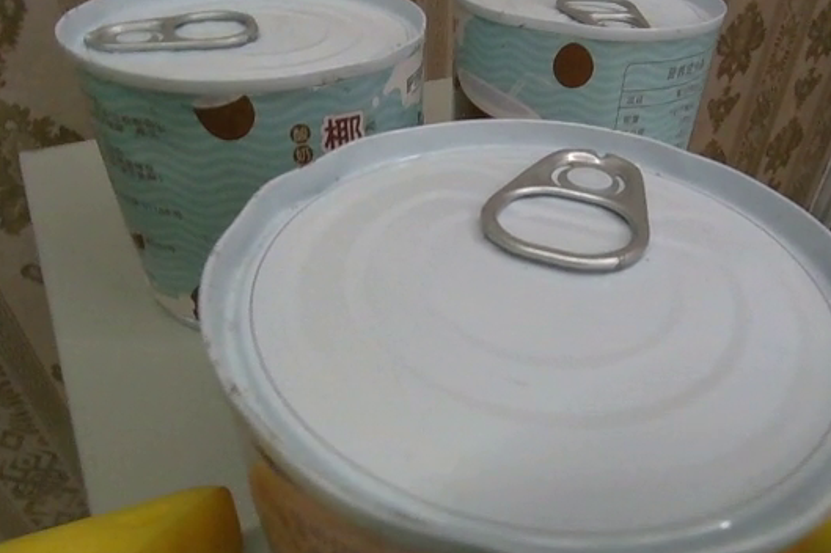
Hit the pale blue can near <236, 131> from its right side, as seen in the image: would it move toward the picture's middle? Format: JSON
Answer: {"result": "no"}
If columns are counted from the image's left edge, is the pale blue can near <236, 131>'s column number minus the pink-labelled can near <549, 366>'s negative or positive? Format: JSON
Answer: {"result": "negative"}
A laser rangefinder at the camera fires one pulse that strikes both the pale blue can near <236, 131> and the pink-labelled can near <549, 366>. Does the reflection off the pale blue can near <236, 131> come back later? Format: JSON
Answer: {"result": "yes"}
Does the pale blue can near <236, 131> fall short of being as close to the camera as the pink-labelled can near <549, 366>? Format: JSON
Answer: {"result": "yes"}
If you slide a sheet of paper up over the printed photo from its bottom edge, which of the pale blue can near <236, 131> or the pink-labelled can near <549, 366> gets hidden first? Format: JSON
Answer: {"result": "the pink-labelled can"}
